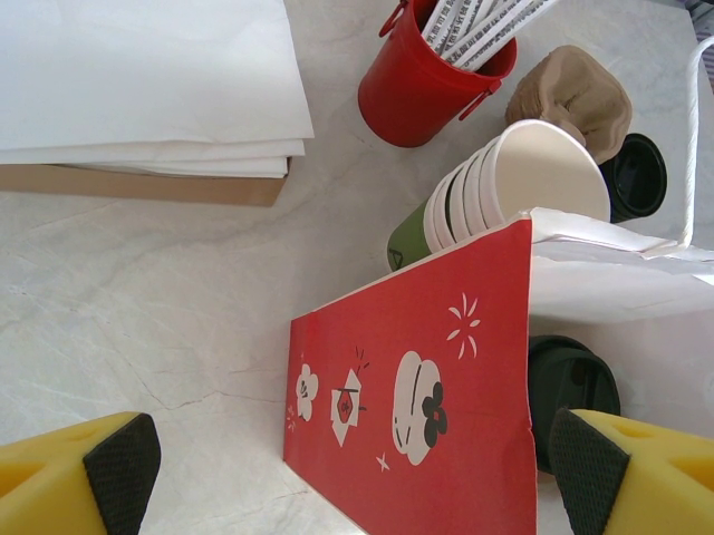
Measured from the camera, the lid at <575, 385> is 279 mm away.
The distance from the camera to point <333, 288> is 376 mm.
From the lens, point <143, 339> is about 317 mm away.
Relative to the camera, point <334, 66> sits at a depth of 426 mm.
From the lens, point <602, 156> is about 404 mm away.
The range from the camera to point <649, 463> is 66 mm.
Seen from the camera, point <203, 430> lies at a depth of 318 mm.
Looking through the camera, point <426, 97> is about 359 mm away.
